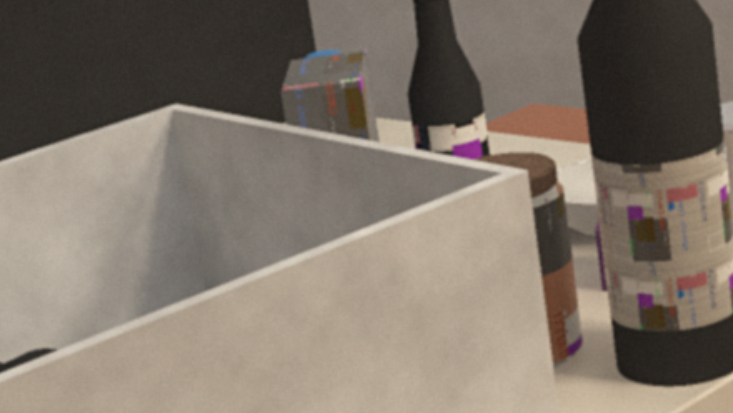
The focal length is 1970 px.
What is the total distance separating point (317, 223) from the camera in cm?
142.4

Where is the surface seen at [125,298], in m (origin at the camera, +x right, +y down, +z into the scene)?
(-0.186, 0.071, 1.531)

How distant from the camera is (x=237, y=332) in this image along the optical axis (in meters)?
1.12

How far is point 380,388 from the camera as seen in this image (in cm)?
119.0

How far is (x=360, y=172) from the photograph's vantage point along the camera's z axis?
53.65 inches

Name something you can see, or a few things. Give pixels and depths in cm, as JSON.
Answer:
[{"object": "bottle", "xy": [660, 167], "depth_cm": 126.4}]

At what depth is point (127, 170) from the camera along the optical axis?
1.51m

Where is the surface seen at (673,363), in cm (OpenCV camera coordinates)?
(20.3, 10.4, 130.5)

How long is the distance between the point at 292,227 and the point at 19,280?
208 mm

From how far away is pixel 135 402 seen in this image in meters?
1.08

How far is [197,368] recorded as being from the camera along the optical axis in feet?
3.62

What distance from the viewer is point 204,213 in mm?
1543
